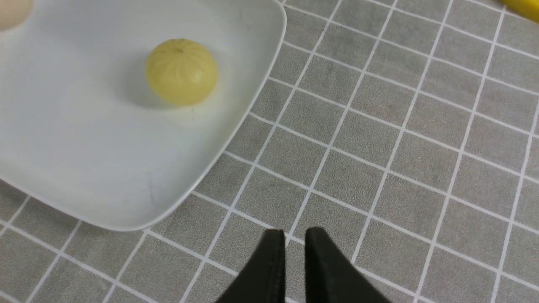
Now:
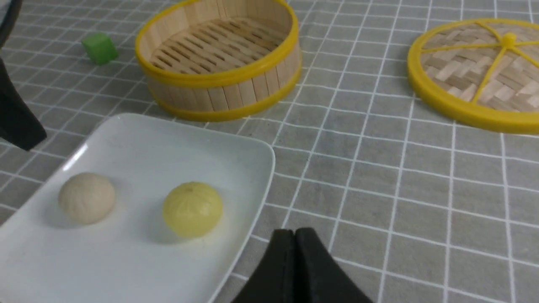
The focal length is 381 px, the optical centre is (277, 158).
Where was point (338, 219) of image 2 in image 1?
[348, 107]
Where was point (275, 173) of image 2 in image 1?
[284, 42]
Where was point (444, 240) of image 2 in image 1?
[458, 146]
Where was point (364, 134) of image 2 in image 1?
[395, 7]
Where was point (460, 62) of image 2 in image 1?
out of view
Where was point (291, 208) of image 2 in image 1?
[296, 87]
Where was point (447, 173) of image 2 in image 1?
[480, 70]
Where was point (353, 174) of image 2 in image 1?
[374, 56]
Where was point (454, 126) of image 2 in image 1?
[502, 13]
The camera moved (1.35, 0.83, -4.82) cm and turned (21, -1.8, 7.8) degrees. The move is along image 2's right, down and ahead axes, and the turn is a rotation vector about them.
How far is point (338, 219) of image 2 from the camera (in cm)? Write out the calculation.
Same point in image 1: (348, 107)
Lens distortion: small
Without the rotation = (348, 107) rotated by (-21, 1.8, -7.8) degrees = (364, 238)
Parallax in x = 364 − 338 = 26 px
Pixels from centre = 364 − 277 = 87 px
Depth = (focal length × move right − pixels from centre × move ahead) / parallax = (381 × 1.35 − 87 × (-4.82)) / 26 = (514.35 − (-419.34)) / 26 = 933.69 / 26 = 35.9 cm
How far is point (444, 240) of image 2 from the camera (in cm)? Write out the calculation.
Same point in image 1: (458, 146)
Lens distortion: small
Without the rotation = (458, 146) rotated by (-21, 1.8, -7.8) degrees = (488, 263)
Parallax in x = 488 − 444 = 44 px
Pixels from centre = 488 − 277 = 211 px
Depth = (focal length × move right − pixels from centre × move ahead) / parallax = (381 × 1.35 − 211 × (-4.82)) / 44 = (514.35 − (-1017.02)) / 44 = 1531.37 / 44 = 34.8 cm
